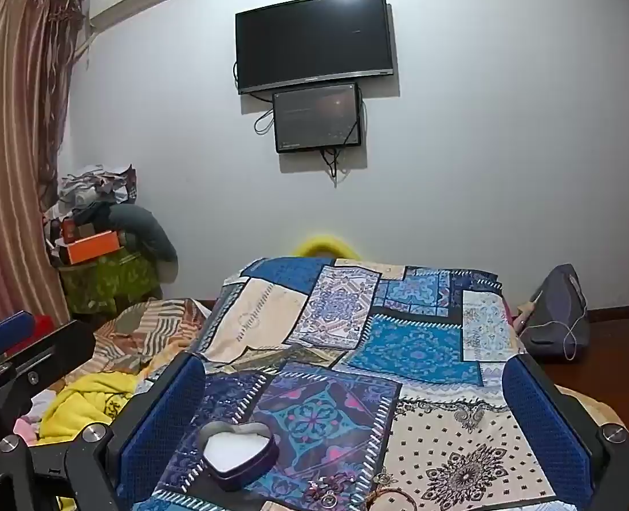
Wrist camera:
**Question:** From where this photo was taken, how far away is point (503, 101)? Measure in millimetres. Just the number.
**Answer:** 1318

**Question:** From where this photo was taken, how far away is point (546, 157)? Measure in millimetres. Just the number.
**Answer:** 1334

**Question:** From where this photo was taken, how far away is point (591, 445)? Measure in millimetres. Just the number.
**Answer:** 56

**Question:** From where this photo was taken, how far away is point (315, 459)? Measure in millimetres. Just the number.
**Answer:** 387

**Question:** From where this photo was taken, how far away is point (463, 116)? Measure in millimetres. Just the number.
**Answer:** 1385

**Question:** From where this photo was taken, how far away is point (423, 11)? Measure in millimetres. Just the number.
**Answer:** 1283

